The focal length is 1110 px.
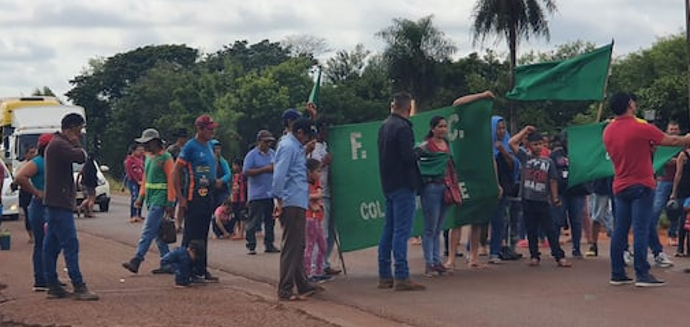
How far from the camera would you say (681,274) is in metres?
12.5

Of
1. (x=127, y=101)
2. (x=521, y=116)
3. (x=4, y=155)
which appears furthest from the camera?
(x=127, y=101)

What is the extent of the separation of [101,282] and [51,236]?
1537 mm

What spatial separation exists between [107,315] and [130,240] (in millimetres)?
9578

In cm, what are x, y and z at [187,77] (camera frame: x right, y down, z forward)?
(-1031, -565, 7216)

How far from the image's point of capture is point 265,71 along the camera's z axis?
222 ft

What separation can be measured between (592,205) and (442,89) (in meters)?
43.2

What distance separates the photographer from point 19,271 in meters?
14.7

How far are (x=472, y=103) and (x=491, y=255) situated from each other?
1937 mm

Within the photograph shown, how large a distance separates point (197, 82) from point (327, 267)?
57336 millimetres

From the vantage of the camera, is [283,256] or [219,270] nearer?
[283,256]

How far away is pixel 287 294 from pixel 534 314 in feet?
8.18

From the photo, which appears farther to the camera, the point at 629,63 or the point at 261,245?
the point at 629,63

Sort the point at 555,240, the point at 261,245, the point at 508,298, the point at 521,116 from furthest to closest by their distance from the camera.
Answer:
the point at 521,116, the point at 261,245, the point at 555,240, the point at 508,298

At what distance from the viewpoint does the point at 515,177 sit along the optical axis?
549 inches

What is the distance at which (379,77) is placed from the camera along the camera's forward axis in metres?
64.1

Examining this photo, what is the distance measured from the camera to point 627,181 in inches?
453

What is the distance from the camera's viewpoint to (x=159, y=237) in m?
13.2

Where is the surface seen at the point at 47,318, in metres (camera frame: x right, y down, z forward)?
(-2.77, 1.44, 10.20)

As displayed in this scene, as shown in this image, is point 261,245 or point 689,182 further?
point 261,245

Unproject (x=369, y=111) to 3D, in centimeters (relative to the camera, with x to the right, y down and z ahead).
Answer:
(137, -290, 6195)

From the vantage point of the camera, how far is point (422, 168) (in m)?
12.3

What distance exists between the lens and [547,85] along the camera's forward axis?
13902 mm
